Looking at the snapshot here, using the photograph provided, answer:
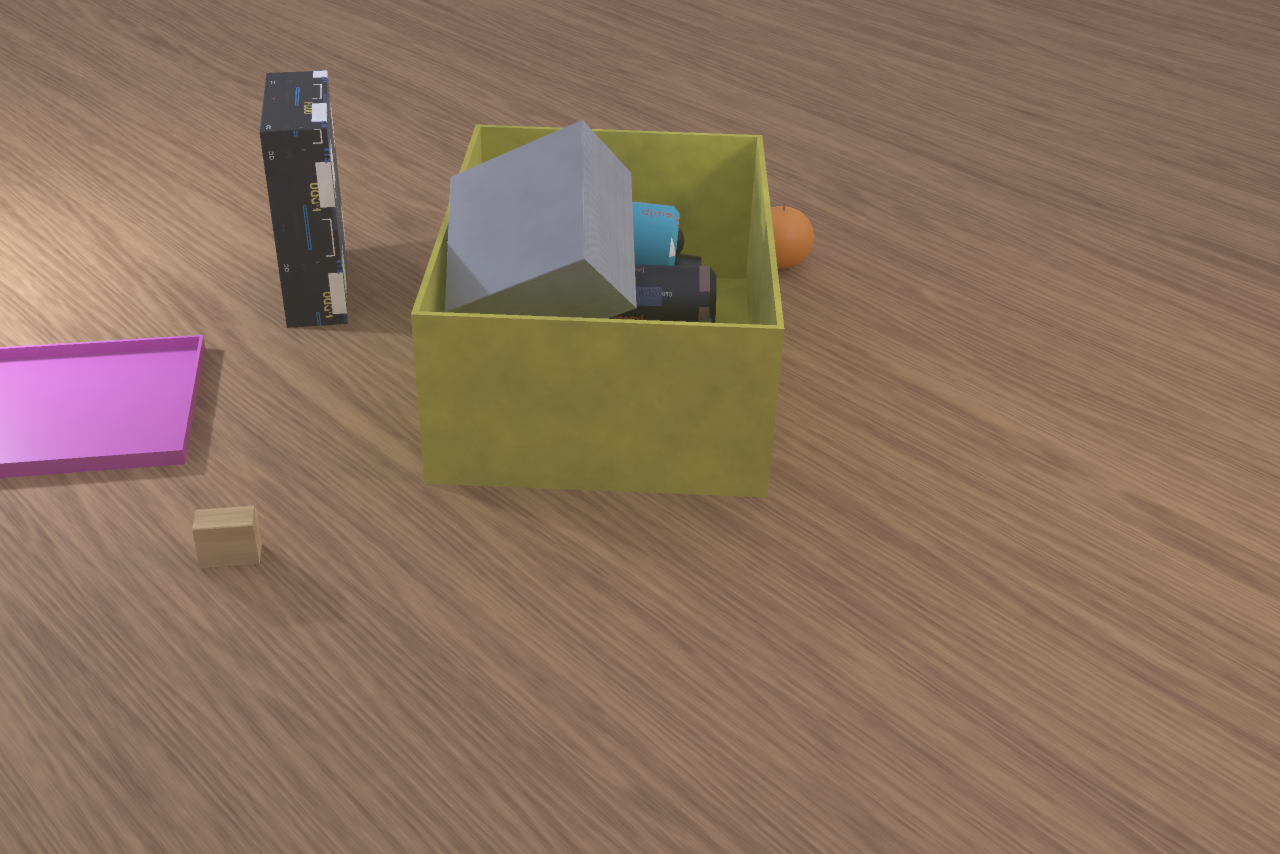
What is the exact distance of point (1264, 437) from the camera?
1.278m

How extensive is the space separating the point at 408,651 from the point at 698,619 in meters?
0.223

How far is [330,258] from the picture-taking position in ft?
4.459

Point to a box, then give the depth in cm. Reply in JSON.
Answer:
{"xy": [305, 197], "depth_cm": 131.8}

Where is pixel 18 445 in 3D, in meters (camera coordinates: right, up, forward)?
(-0.555, -0.017, 1.208)

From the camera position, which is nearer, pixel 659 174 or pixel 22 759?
pixel 22 759

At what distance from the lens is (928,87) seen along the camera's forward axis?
2.023m

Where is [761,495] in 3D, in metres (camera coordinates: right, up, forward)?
(0.106, -0.060, 1.179)

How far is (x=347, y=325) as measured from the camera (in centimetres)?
140.2

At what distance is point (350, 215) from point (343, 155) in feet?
0.592

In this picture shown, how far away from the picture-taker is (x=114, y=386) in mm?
1290

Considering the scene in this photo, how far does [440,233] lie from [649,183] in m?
0.314

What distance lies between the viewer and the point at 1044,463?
123.3 cm

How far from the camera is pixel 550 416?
1.138 meters

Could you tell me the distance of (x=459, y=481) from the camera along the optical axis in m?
1.180

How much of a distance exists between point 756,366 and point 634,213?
0.820 ft

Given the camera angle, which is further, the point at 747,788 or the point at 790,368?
the point at 790,368

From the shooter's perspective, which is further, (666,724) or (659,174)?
(659,174)
